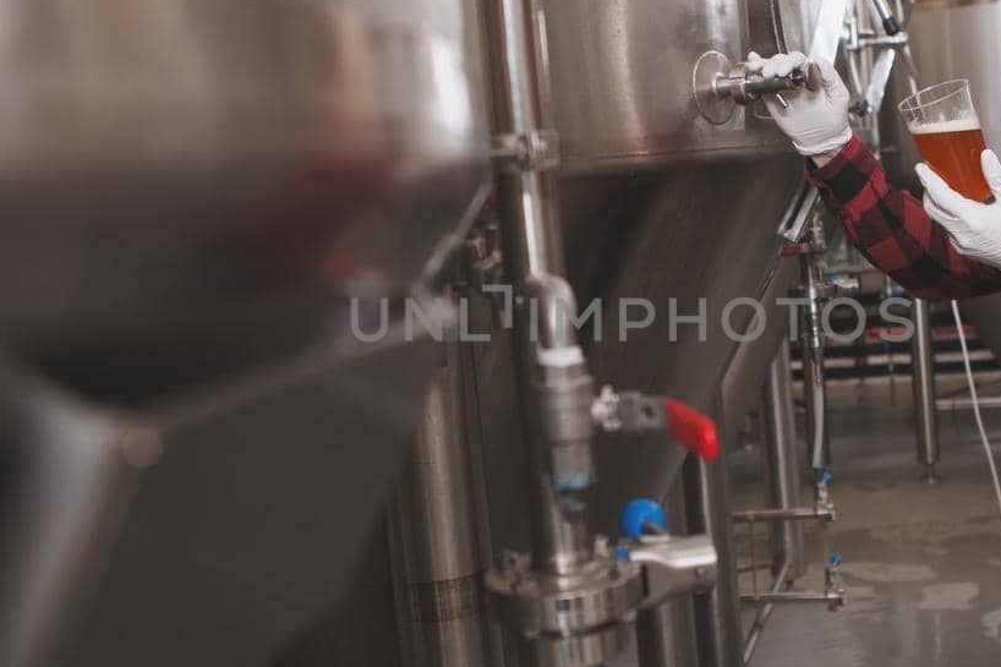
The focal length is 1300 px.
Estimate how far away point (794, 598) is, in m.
2.961
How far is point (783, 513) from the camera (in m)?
2.949
